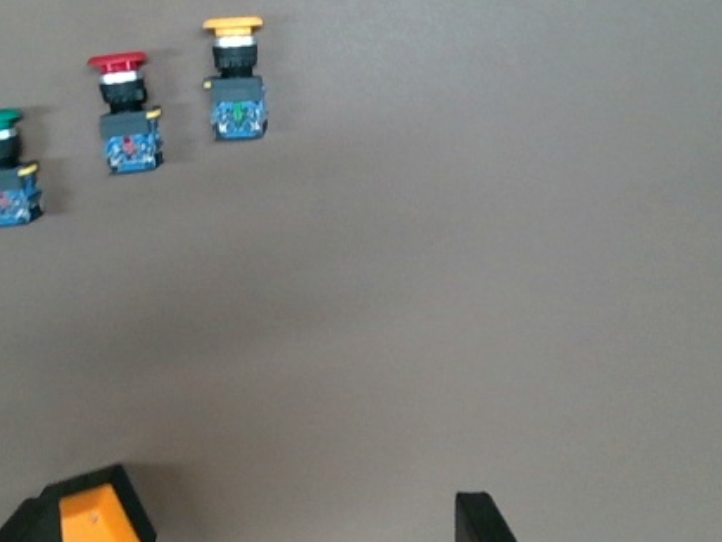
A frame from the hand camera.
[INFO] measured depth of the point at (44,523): 13.5 cm
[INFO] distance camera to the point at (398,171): 48.4 cm
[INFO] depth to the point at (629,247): 51.3 cm
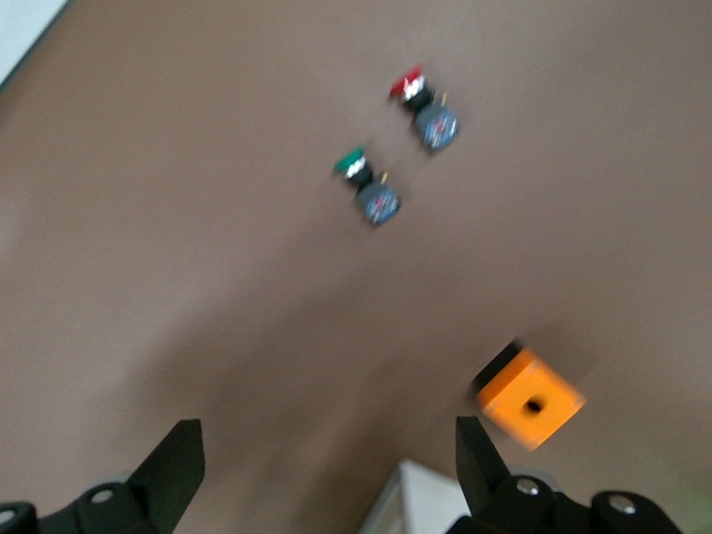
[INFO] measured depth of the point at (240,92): 46.1 cm
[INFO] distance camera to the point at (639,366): 51.6 cm
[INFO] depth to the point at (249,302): 51.8 cm
